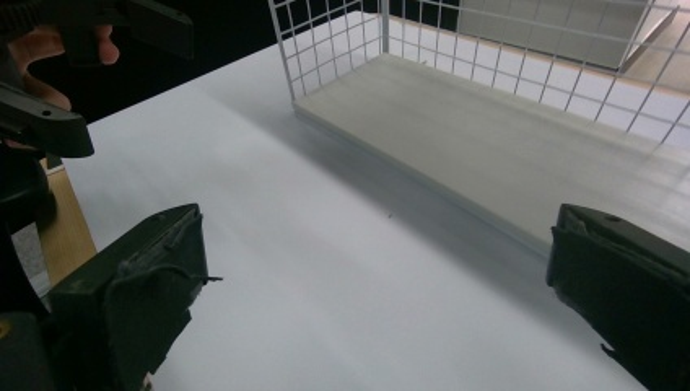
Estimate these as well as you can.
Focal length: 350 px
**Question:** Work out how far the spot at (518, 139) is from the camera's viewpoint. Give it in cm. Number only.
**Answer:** 30.8

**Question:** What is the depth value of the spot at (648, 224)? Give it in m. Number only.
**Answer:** 0.234

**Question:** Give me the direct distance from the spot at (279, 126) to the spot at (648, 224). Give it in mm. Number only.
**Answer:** 333

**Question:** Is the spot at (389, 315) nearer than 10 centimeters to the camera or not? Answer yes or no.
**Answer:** No.

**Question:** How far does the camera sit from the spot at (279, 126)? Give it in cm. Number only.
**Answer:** 39.4

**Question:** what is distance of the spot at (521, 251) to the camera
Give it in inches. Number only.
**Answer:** 9.7

